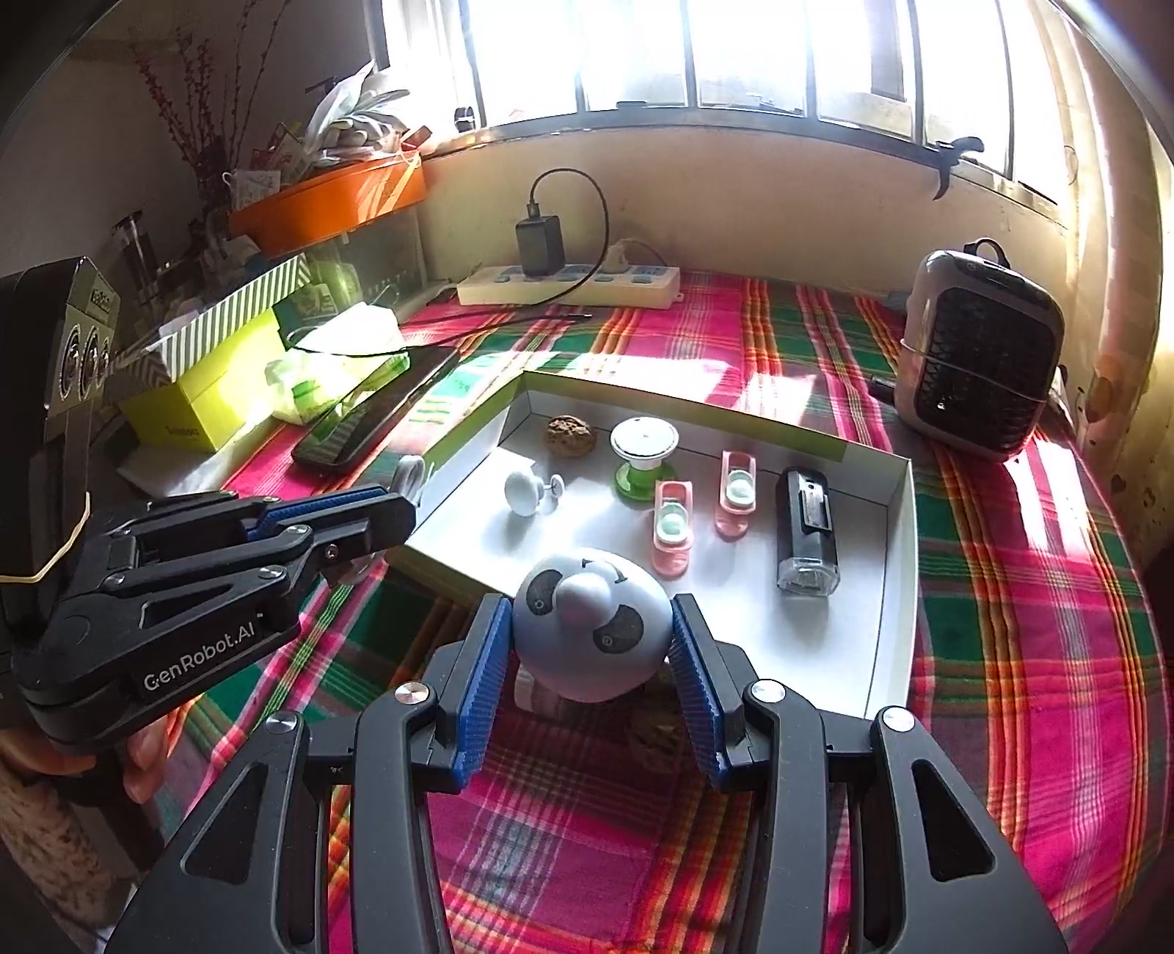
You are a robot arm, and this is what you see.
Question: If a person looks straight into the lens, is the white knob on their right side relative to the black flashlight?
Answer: yes

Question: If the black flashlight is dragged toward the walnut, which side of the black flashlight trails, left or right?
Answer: right

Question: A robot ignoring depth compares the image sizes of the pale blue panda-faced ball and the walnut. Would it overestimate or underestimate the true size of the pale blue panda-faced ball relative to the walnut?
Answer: overestimate

